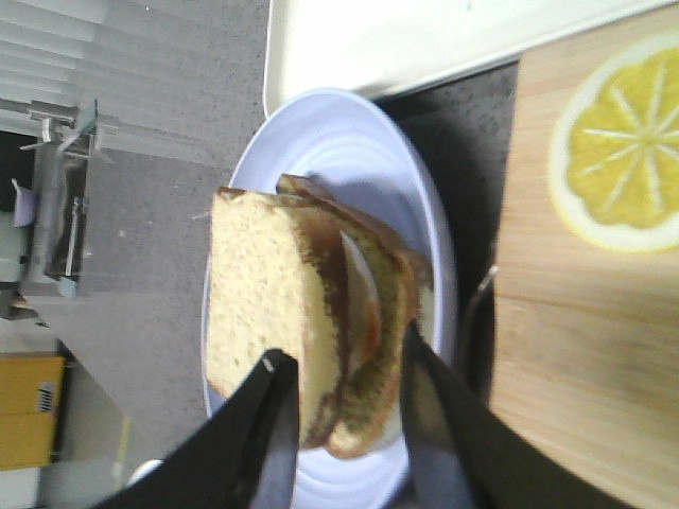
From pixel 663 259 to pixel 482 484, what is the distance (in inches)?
4.32

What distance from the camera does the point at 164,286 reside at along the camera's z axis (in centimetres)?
52.1

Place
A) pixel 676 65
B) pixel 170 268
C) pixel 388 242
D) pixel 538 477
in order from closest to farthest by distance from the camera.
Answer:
1. pixel 538 477
2. pixel 676 65
3. pixel 388 242
4. pixel 170 268

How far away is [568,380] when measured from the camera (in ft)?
0.54

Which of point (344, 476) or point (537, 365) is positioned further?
point (344, 476)

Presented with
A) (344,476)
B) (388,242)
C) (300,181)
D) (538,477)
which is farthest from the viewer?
(300,181)

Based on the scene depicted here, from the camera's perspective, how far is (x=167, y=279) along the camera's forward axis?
1.707ft

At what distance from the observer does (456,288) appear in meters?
0.21

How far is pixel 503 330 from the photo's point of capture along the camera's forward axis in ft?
0.61

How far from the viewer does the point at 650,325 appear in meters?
0.15

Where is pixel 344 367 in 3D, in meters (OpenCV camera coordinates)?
(0.003, 0.049, 0.206)

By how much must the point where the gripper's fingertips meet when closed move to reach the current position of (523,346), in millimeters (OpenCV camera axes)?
(60, 3, 61)

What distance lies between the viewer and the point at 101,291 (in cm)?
74.6

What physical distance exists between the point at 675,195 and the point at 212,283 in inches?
8.62

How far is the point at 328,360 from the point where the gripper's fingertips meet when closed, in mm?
86

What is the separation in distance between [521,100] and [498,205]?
1.59 inches

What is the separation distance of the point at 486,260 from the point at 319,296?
0.07 m

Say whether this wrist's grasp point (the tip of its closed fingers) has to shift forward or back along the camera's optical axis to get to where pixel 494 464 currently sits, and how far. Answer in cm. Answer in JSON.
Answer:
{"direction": "back", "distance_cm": 4.7}

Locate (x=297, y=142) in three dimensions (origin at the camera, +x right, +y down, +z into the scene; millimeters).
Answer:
(-23, -58, 304)

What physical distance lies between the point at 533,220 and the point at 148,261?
0.49 meters

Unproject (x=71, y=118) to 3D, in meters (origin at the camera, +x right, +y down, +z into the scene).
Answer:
(-0.562, -0.264, 1.120)

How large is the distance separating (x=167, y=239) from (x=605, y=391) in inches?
18.07

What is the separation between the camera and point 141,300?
580 mm

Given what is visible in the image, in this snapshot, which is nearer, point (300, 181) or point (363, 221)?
point (363, 221)

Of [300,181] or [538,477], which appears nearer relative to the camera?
[538,477]

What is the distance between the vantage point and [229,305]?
10.47 inches

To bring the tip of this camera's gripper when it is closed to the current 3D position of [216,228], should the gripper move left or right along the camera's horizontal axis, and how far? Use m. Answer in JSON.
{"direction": "left", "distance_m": 0.068}
